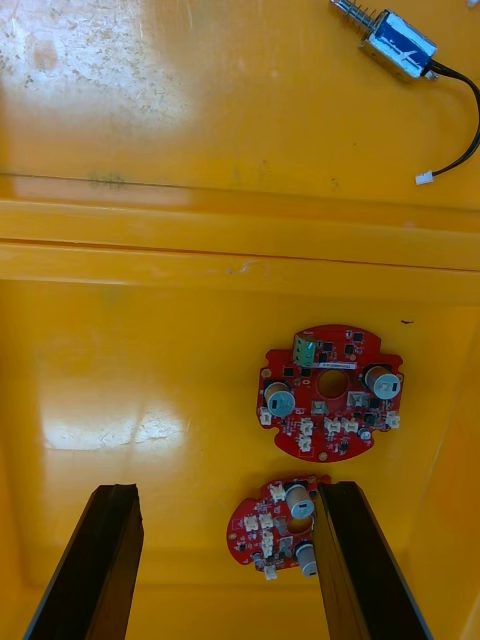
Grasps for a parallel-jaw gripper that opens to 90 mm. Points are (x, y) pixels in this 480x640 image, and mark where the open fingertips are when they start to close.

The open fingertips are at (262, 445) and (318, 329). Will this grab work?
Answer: Yes

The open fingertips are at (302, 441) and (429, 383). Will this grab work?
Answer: No

